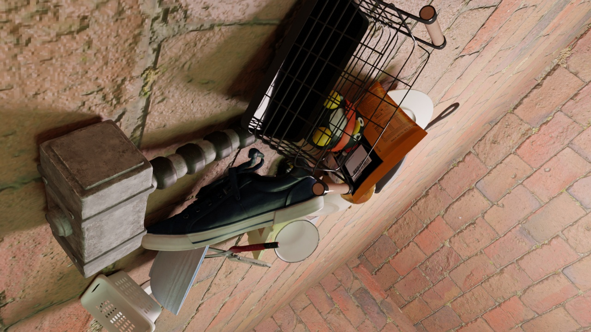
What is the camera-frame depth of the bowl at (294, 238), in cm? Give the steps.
Edges: (274, 239), (319, 239)
True span across the view ≈ 10.9 cm
Apparent span = 319 - 274 = 45 px
Focal length ≈ 420 px
Distance from the camera = focal length × true span / apparent span = 420 × 10.9 / 45 = 101.7 cm
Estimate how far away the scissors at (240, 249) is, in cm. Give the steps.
Edges: (206, 255), (276, 248)
True span across the view ≈ 15.6 cm
Apparent span = √((276 - 206)² + (255 - 248)²) = 70 px
Distance from the camera = focal length × true span / apparent span = 420 × 15.6 / 70 = 93.6 cm
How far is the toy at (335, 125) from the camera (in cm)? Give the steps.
Edges: (340, 93), (315, 147)
True span across the view ≈ 10.0 cm
Apparent span = √((340 - 315)² + (147 - 93)²) = 60 px
Distance from the camera = focal length × true span / apparent span = 420 × 10.0 / 60 = 70.0 cm
